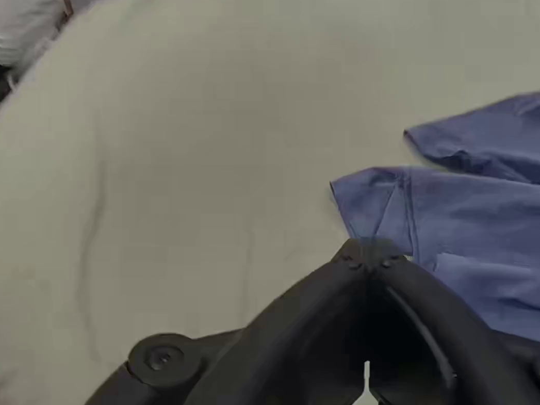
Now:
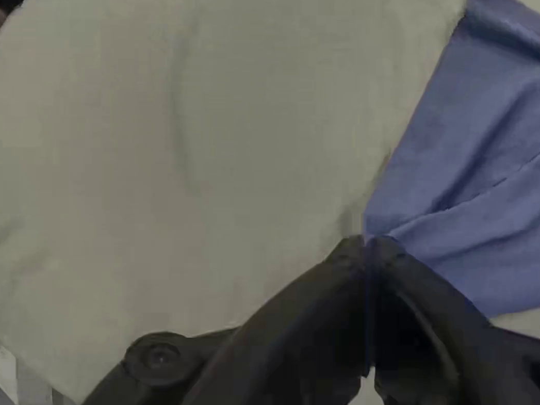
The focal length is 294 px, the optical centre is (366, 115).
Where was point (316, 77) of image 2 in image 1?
[186, 307]
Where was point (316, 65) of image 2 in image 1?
[187, 292]
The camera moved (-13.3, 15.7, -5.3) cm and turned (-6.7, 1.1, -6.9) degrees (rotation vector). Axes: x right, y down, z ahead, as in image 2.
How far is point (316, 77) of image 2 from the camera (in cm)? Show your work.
Match in image 1: (186, 307)
Lens distortion: too large to triangulate
Estimated depth ≈ 25.6 cm
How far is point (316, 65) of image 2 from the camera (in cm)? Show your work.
Match in image 1: (187, 292)
Lens distortion: too large to triangulate
Estimated depth ≈ 26.4 cm
